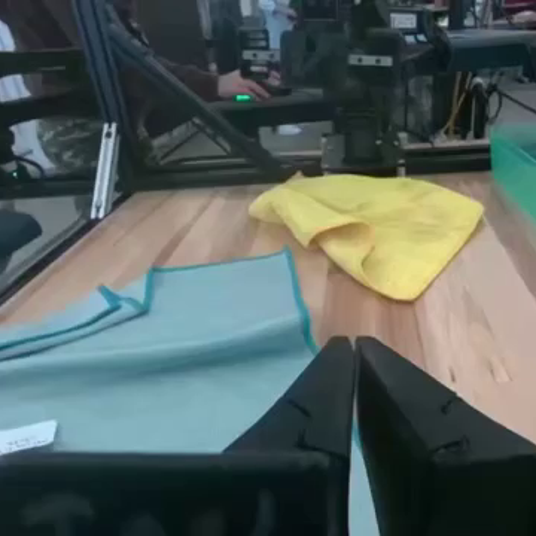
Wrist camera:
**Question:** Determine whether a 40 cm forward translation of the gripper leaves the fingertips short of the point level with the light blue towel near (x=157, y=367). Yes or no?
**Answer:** no

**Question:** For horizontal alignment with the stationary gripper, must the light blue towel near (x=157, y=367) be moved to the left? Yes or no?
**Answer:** no

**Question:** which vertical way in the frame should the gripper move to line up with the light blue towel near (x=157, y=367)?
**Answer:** down

